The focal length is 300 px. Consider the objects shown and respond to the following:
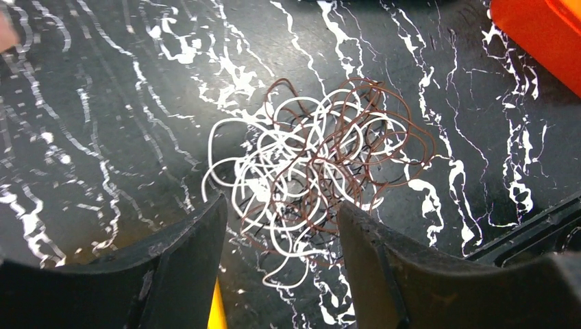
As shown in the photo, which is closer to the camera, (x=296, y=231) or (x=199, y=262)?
(x=199, y=262)

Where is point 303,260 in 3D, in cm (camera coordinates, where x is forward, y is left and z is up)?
(29.8, -1.9, -9.4)

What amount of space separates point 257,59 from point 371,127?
0.408ft

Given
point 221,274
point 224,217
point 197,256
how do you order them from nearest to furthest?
1. point 197,256
2. point 224,217
3. point 221,274

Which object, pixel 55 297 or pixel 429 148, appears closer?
pixel 55 297

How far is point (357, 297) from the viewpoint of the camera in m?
0.103

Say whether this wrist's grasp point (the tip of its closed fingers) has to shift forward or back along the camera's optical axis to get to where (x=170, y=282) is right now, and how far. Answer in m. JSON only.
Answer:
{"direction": "back", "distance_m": 0.075}

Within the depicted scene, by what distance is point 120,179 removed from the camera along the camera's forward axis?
258mm

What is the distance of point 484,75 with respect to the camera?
0.981ft

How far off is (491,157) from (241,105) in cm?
27.0

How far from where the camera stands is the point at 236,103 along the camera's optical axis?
264 mm

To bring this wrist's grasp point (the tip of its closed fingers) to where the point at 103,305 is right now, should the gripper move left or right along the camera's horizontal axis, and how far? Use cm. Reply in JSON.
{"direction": "left", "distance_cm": 3.0}

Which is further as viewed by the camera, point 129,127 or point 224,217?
point 129,127

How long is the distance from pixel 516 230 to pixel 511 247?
0.020 meters

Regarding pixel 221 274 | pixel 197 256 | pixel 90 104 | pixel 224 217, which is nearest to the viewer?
pixel 197 256

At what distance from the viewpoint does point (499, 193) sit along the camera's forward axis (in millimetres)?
324

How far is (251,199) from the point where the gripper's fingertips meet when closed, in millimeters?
133

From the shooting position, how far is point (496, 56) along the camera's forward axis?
29.8 cm

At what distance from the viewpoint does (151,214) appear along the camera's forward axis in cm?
26.7

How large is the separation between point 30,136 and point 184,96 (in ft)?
0.422

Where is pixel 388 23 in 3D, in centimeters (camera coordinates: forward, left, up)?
(27.5, -9.7, 13.4)

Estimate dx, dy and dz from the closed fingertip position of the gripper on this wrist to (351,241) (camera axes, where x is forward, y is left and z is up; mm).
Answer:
(-37, -28, -10)

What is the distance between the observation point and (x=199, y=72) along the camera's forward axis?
0.835 feet

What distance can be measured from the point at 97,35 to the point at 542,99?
0.438 m

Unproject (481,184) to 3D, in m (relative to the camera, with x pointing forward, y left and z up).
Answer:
(0.319, -0.213, -0.018)

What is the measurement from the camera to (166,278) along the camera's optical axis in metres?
0.072

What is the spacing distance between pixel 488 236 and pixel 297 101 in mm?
265
